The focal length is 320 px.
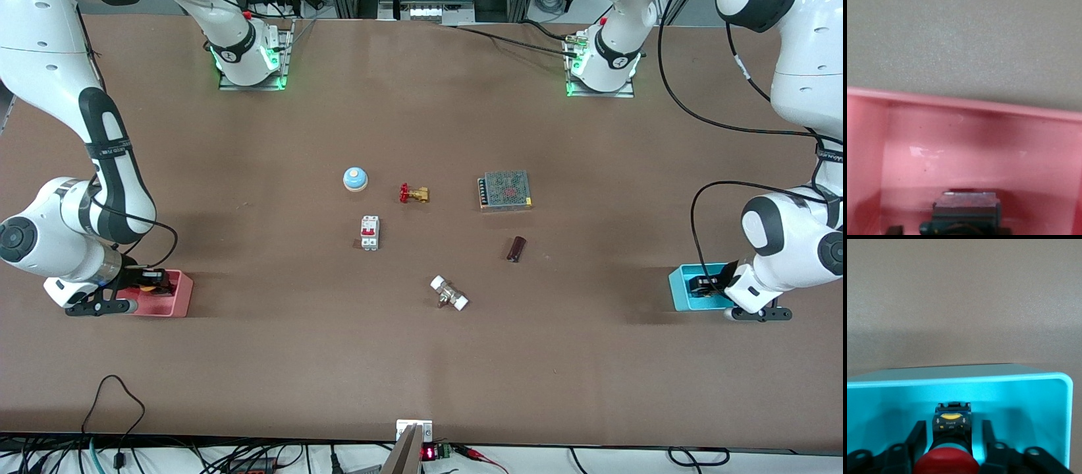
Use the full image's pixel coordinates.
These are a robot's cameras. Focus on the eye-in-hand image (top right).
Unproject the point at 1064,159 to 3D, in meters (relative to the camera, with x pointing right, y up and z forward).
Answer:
(0.064, -0.027, 0.201)

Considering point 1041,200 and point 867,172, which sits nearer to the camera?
point 867,172

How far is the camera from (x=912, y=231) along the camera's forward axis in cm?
20.9

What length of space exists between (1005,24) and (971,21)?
0.069 ft

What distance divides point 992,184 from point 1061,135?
5.3 cm

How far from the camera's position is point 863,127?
16.6cm

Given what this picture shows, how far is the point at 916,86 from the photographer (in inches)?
7.93

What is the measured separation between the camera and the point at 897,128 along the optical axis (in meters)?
0.202

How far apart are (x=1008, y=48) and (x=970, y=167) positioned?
3.07 inches

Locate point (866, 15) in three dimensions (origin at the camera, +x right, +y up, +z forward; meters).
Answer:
(-0.060, 0.062, 0.198)

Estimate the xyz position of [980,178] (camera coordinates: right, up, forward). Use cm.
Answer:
(1.0, -3.9, 20.4)

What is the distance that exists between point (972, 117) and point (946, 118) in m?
0.016

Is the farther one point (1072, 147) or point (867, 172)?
point (1072, 147)

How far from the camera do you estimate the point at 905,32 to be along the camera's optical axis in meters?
0.198

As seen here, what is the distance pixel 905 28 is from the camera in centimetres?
19.8

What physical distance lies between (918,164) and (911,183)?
0.044 feet

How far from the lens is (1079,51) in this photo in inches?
7.72

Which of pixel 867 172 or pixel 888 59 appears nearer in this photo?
pixel 867 172

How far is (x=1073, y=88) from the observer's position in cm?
19.8

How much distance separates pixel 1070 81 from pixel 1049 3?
0.161ft

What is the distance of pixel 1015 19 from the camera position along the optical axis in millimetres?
195
